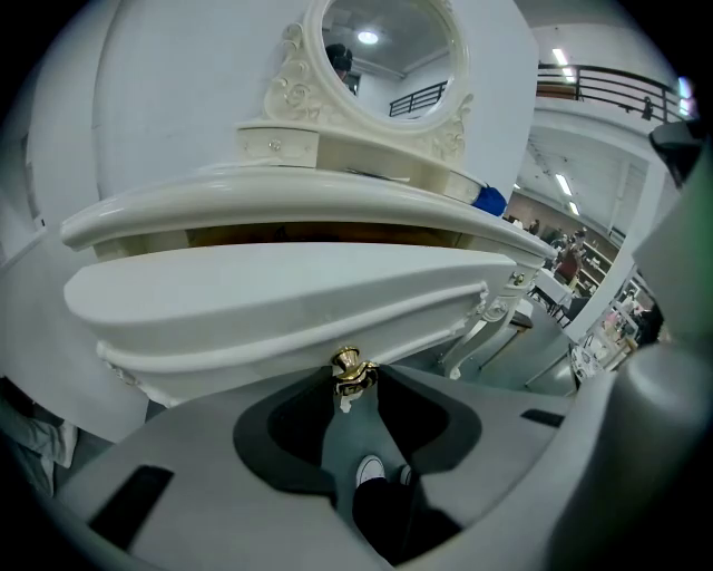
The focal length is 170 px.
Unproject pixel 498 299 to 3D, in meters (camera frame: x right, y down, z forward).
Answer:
(0.344, 0.032, 0.334)

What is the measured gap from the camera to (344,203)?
10.4cm

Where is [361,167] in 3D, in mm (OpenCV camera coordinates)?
(17, -347, 434)

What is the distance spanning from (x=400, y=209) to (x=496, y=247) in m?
0.222

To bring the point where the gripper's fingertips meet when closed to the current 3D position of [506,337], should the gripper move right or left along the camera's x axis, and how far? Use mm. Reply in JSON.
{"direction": "right", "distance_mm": 830}

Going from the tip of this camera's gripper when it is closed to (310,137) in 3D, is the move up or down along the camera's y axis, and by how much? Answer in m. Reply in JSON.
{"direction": "up", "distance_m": 0.362}

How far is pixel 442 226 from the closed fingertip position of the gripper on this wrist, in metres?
0.148

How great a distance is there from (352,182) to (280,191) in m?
0.048

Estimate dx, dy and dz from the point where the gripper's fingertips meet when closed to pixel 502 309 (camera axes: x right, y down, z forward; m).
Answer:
(0.381, 0.008, 0.250)

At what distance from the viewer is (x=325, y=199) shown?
0.097 metres

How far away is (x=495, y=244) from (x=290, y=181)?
29.6 centimetres

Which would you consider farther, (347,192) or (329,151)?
(329,151)

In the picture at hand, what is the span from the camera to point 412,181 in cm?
48.1

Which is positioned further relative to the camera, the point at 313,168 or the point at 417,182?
the point at 417,182

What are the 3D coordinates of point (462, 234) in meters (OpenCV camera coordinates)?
(0.152, -0.073, 0.210)

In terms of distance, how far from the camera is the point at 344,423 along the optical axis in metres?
0.537

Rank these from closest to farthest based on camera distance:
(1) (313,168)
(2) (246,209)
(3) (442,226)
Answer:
1. (2) (246,209)
2. (3) (442,226)
3. (1) (313,168)

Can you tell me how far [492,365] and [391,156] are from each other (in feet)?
3.881

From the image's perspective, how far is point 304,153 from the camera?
293 mm

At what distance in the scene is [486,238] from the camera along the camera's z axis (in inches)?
7.96

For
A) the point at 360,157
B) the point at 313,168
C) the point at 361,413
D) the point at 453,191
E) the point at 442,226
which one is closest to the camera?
the point at 442,226

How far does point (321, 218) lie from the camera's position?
0.352ft

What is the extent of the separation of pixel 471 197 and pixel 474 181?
6.0 cm

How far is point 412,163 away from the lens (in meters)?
0.413

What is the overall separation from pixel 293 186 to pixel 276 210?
0.056ft

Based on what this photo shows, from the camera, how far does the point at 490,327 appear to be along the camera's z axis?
0.542 metres
